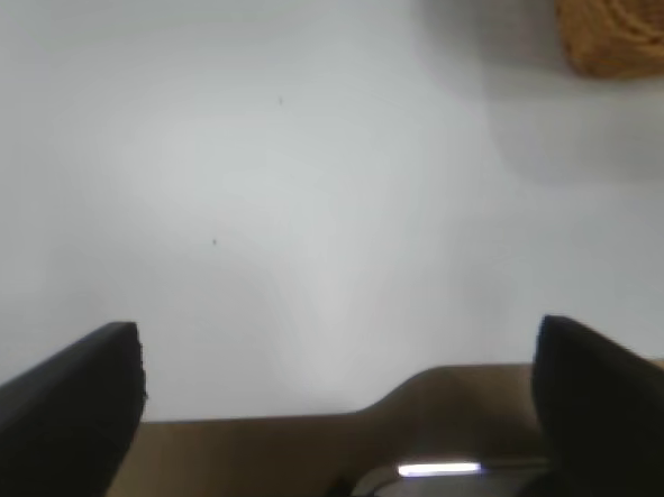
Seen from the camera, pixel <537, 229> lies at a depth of 0.358 m.
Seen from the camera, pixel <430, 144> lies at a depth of 0.363 m.
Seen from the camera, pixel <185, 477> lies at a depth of 0.333 m.
